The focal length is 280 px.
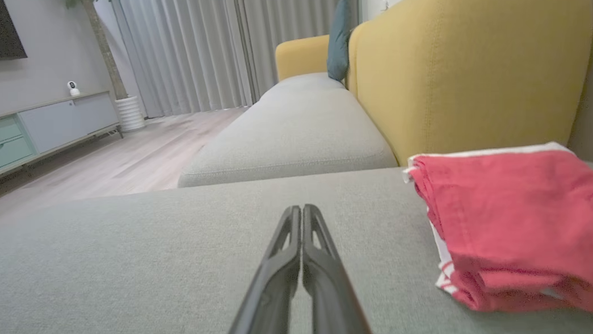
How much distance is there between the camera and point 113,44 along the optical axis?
3478 millimetres

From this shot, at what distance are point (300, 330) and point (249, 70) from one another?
384.4cm

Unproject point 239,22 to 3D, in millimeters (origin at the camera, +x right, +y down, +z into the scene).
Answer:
(-689, -1753, 3556)

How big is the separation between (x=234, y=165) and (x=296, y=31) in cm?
330.3

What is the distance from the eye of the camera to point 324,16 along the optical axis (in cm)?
346.9

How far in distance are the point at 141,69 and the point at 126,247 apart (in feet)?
13.79

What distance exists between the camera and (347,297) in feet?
0.21

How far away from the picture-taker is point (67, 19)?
2.82 m

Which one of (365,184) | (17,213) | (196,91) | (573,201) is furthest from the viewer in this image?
(196,91)

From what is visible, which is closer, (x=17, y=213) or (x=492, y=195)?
(x=492, y=195)

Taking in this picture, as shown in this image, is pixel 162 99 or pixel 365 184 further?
pixel 162 99

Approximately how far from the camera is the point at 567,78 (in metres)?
0.49

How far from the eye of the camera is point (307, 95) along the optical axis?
1.39 metres

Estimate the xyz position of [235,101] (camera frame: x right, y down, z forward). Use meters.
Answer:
(-0.831, -0.877, 3.902)

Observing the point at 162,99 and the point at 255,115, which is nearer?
the point at 255,115

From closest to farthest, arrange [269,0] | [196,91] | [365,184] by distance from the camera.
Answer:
[365,184]
[269,0]
[196,91]

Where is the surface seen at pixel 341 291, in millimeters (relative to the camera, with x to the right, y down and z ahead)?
(11, 30, 64)

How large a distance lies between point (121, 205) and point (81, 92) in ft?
10.26

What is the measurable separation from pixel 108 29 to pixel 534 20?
4.20 metres

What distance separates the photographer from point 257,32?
11.749 ft

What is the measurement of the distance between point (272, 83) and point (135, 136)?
5.820ft

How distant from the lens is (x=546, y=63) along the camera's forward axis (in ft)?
1.58

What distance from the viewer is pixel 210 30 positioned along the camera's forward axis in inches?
142.00
